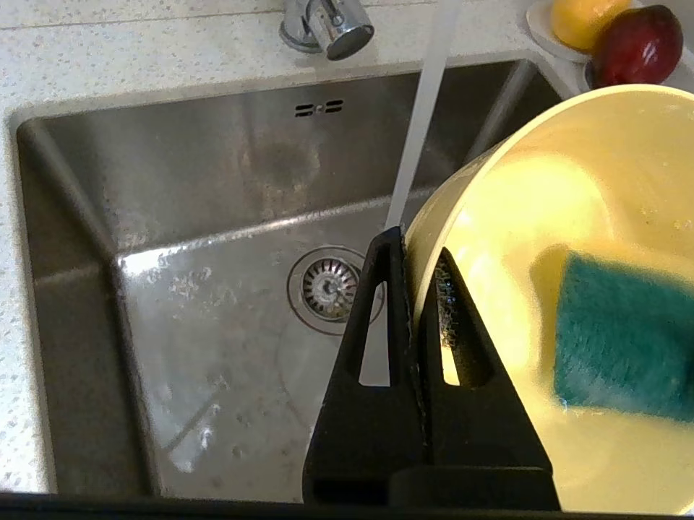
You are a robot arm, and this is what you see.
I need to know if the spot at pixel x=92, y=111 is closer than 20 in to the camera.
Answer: Yes.
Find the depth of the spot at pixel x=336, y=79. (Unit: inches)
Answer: 16.3 in.
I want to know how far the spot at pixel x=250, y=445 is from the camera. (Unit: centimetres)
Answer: 44.1 cm.
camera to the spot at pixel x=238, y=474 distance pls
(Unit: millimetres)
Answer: 428 mm.
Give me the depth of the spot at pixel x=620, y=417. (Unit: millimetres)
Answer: 149 mm.
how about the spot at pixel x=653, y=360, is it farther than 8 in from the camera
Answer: No.
